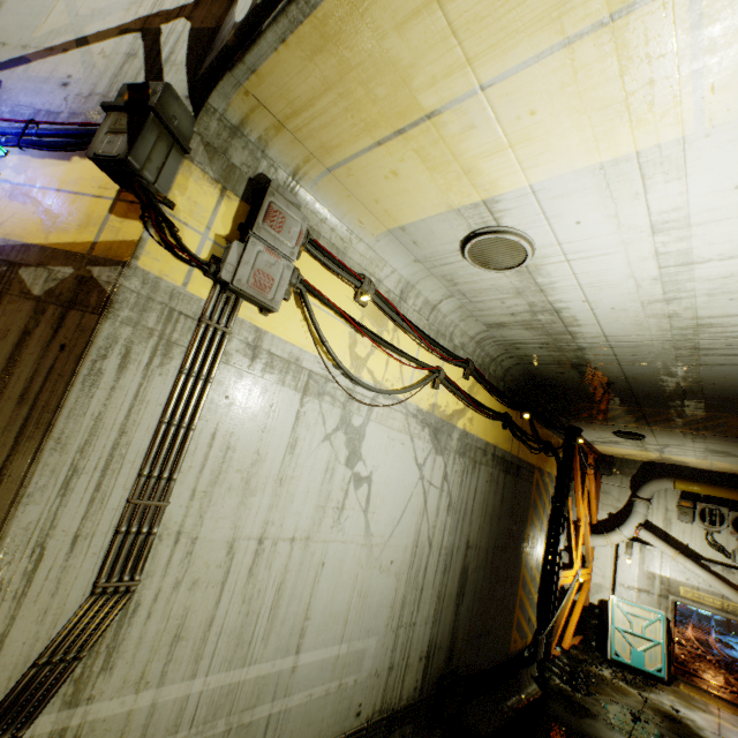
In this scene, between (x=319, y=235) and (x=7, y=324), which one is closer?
(x=7, y=324)

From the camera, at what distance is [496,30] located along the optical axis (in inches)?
93.7

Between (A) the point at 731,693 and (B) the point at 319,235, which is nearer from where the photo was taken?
(B) the point at 319,235

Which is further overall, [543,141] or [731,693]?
[731,693]

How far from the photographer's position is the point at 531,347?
7008 mm

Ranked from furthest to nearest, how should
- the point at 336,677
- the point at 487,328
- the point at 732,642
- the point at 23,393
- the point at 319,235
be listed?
the point at 732,642
the point at 487,328
the point at 336,677
the point at 319,235
the point at 23,393

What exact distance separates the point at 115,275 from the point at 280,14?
2279 mm

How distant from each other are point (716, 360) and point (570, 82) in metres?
5.39

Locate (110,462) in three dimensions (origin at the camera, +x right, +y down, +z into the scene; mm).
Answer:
(-2040, 741, 2908)

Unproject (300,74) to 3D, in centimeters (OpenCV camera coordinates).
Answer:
(-56, -239, 300)

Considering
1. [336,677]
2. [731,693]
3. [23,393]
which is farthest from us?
[731,693]

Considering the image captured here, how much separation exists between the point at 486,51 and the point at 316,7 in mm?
1192

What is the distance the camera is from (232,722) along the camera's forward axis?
3.69m

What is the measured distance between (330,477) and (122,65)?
487 cm

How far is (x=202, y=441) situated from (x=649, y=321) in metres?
5.87

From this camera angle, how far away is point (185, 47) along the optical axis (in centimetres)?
362

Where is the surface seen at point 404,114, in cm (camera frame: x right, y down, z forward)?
(30, -214, 311)

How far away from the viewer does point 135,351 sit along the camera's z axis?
9.91ft

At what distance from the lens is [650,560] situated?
44.1 feet

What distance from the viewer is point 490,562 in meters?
7.90

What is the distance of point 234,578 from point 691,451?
13.7 metres

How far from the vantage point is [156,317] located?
3.13 metres

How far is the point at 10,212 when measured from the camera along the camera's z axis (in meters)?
3.28
